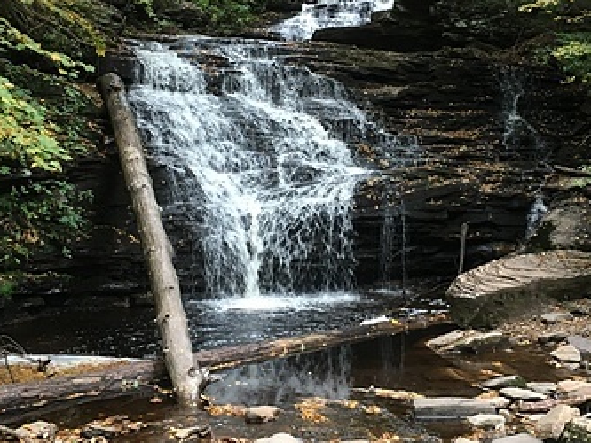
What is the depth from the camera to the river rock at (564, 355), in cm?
696.5
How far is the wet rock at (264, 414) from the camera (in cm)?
538.9
